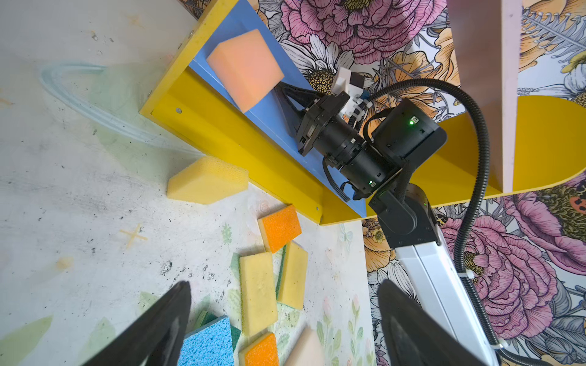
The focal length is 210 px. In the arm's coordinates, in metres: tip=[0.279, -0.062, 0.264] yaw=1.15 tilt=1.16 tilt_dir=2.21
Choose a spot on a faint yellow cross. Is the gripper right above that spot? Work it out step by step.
Faint yellow cross: pixel (133, 234)
Spot straight below the gripper: (122, 291)
Offset right in the picture ~ -0.006 m (as if seen from straight overhead; perspective puts the point's pixel right of the landing spot)
Offset up in the picture ~ 0.061 m
Picture right, in the arm's axes = (cos(yaw), sin(yaw)) = (cos(1.15), sin(1.15)) = (0.408, 0.913)
Picture up, in the arm's axes = (-sin(yaw), cos(yaw)) = (-0.913, 0.408)
Move = offset right * picture right + offset up * picture up = -0.006 * (0.408, 0.913) + 0.061 * (-0.913, 0.408) = (-0.058, 0.019) m
Target = tip + move = (0.279, -0.062) + (-0.058, 0.019) = (0.221, -0.043) m
Distance to move = sqrt((-0.058)**2 + 0.019**2) = 0.061 m
Lined up (within 0.02 m)? 0.061 >= 0.02, so no
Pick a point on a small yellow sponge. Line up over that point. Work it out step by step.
Small yellow sponge: pixel (212, 179)
Spot straight below the gripper: (122, 291)
Offset right in the picture ~ 0.033 m
Offset up in the picture ~ 0.115 m
Picture right, in the arm's axes = (cos(yaw), sin(yaw)) = (cos(1.15), sin(1.15)) = (0.408, 0.913)
Picture up, in the arm's axes = (-sin(yaw), cos(yaw)) = (-0.913, 0.408)
Move = offset right * picture right + offset up * picture up = 0.033 * (0.408, 0.913) + 0.115 * (-0.913, 0.408) = (-0.092, 0.077) m
Target = tip + move = (0.279, -0.062) + (-0.092, 0.077) = (0.187, 0.015) m
Distance to move = sqrt((-0.092)**2 + 0.077**2) = 0.120 m
Lined up already (within 0.02 m)? 0.120 >= 0.02, so no
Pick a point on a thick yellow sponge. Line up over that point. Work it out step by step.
Thick yellow sponge: pixel (257, 281)
Spot straight below the gripper: (122, 291)
Offset right in the picture ~ 0.195 m
Offset up in the picture ~ 0.012 m
Picture right, in the arm's axes = (cos(yaw), sin(yaw)) = (cos(1.15), sin(1.15)) = (0.408, 0.913)
Picture up, in the arm's axes = (-sin(yaw), cos(yaw)) = (-0.913, 0.408)
Move = offset right * picture right + offset up * picture up = 0.195 * (0.408, 0.913) + 0.012 * (-0.913, 0.408) = (0.069, 0.183) m
Target = tip + move = (0.279, -0.062) + (0.069, 0.183) = (0.348, 0.121) m
Distance to move = sqrt(0.069**2 + 0.183**2) = 0.196 m
Lined up already (within 0.02 m)? 0.196 >= 0.02, so no
